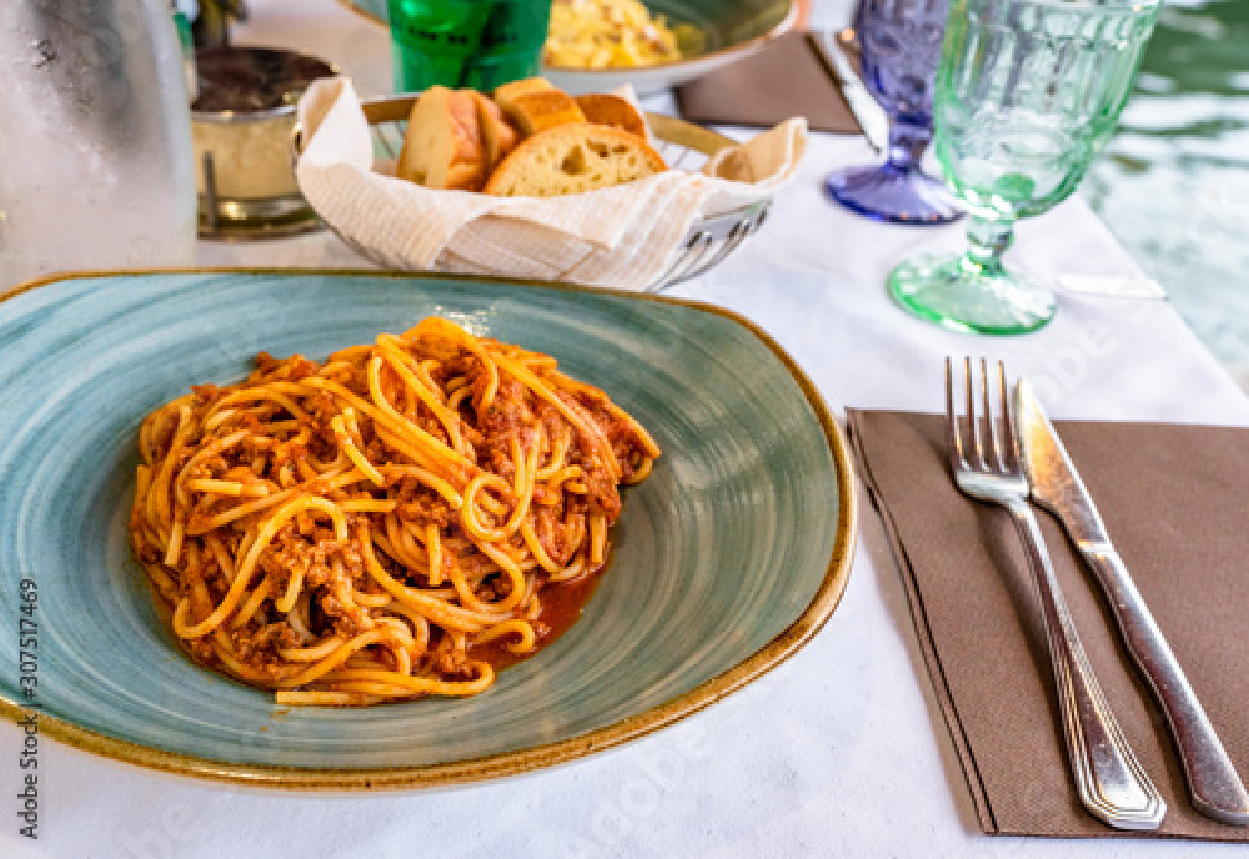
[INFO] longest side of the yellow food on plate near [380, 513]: 17.4 cm
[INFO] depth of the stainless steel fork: 53.6 cm
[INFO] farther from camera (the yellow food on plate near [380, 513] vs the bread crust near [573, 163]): The bread crust
